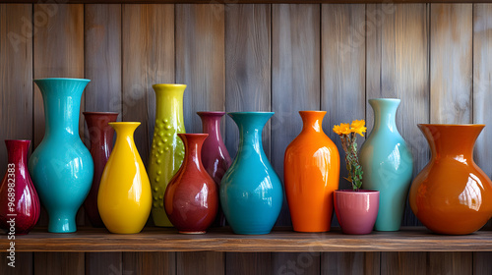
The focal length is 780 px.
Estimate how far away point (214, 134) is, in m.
1.699
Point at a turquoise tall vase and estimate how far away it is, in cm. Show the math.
Location: (62, 153)
Edge pixels: (62, 79), (62, 232)
Apparent size = 232 − 79 = 153 px
Real size ≈ 32.1 cm
Depth = focal length × real size / apparent size = 780 × 32.1 / 153 = 163.6 cm
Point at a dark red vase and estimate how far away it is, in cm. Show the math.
Location: (98, 157)
Edge pixels: (92, 225), (101, 112)
Apparent size = √((101 − 92)² + (225 − 112)²) = 113 px
Real size ≈ 24.8 cm
Depth = focal length × real size / apparent size = 780 × 24.8 / 113 = 171.2 cm
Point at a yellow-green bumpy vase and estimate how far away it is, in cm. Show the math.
Location: (165, 145)
Edge pixels: (158, 225), (171, 84)
Apparent size = √((171 − 158)² + (225 − 84)²) = 142 px
Real size ≈ 30.7 cm
Depth = focal length × real size / apparent size = 780 × 30.7 / 142 = 168.6 cm
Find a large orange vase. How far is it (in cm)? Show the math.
Location: (311, 175)
Edge pixels: (310, 231), (312, 111)
Apparent size = √((312 − 310)² + (231 − 111)²) = 120 px
Real size ≈ 25.2 cm
Depth = focal length × real size / apparent size = 780 × 25.2 / 120 = 163.8 cm
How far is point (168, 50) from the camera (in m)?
1.791
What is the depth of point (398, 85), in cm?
179.2
